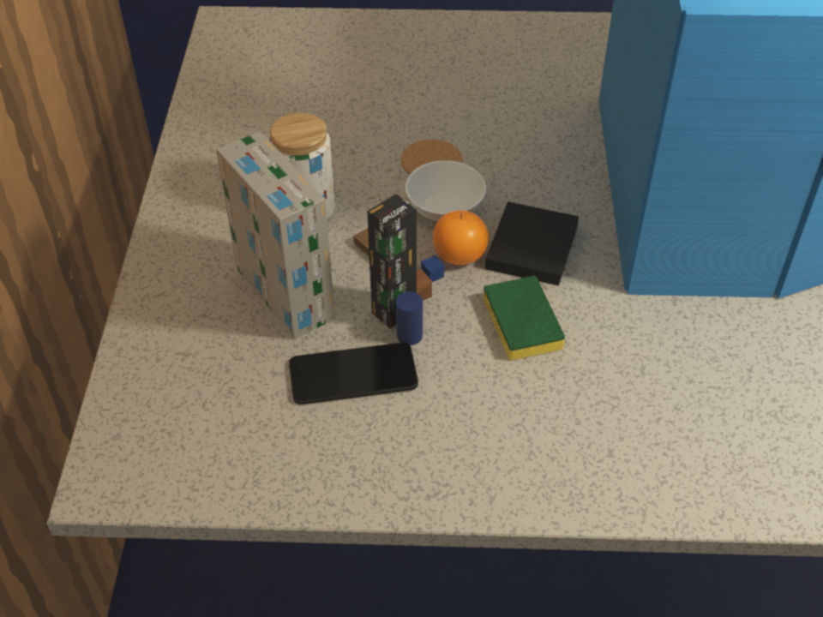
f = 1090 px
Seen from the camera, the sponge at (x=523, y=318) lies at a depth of 1.41 m.
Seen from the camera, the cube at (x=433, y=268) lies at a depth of 1.47 m.
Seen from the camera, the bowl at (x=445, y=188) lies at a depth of 1.60 m.
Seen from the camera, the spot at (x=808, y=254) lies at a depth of 1.41 m.
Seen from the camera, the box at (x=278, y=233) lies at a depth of 1.29 m.
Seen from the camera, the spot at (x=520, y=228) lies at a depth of 1.52 m.
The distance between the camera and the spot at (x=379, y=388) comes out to 1.35 m.
